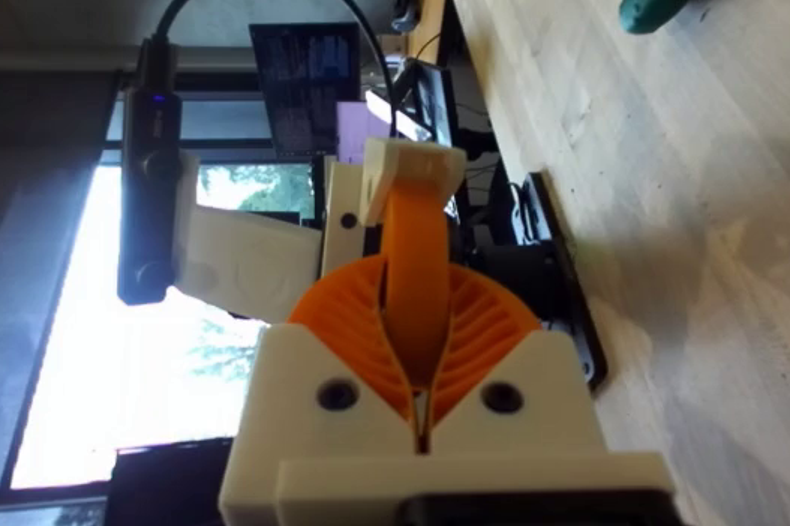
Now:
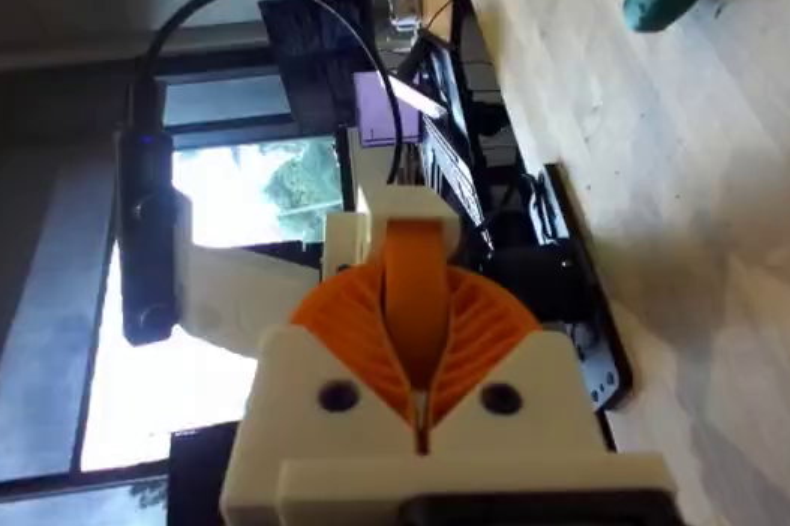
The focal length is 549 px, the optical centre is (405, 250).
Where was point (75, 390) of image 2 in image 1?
[14, 402]
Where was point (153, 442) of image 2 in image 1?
[94, 459]
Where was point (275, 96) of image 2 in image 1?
[256, 121]
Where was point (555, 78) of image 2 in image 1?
[544, 92]
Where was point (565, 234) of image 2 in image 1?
[547, 235]
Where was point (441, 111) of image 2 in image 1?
[425, 134]
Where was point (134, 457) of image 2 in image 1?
[70, 476]
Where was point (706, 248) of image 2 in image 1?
[685, 231]
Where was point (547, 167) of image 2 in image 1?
[532, 175]
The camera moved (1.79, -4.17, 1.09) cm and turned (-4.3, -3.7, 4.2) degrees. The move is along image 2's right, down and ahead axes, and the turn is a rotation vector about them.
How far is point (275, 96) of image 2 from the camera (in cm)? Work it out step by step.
Match in image 1: (256, 121)
Lens distortion: small
With the camera's turn undone = (256, 121) rotated by (4.3, 3.7, -4.2) degrees = (280, 89)
Disparity in y = 89 − 96 = -7 px, too small to triangulate
Estimated depth ≈ 305.0 cm
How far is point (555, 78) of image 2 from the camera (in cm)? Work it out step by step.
Match in image 1: (544, 92)
Lens distortion: small
With the camera's turn undone = (544, 92) rotated by (4.3, 3.7, -4.2) degrees = (572, 31)
Disparity in y = 31 − 78 = -47 px
Pixels from centre = 31 − 250 = -219 px
Depth = (focal length × move down − pixels from centre × move ahead) ÷ disparity = (549 × (-4.17) − (-219) × 1.09) ÷ (-47) = (-2289.33 − (-238.71)) ÷ (-47) = -2050.62 ÷ (-47) = 43.6 cm
